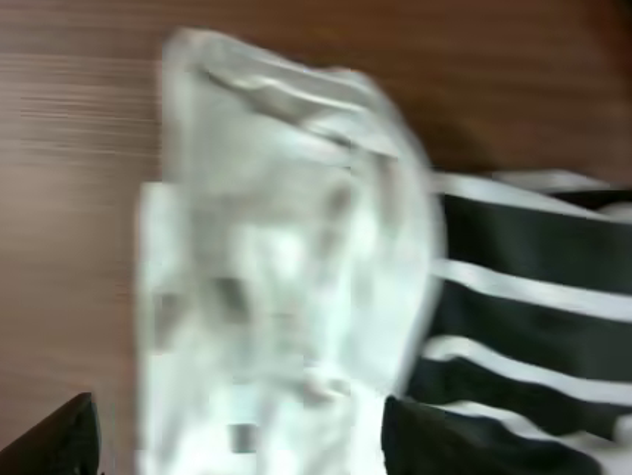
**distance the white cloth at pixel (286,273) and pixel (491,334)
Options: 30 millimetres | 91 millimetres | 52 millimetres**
91 millimetres

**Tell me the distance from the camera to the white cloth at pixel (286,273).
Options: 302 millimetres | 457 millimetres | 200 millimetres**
200 millimetres

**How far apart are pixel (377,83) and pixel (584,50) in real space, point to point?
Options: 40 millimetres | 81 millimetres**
81 millimetres

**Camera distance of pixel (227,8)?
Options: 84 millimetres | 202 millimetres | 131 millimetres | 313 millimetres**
202 millimetres

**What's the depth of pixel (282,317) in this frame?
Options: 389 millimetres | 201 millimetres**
201 millimetres

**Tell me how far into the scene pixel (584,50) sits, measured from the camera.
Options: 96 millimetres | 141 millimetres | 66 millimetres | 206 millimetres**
206 millimetres

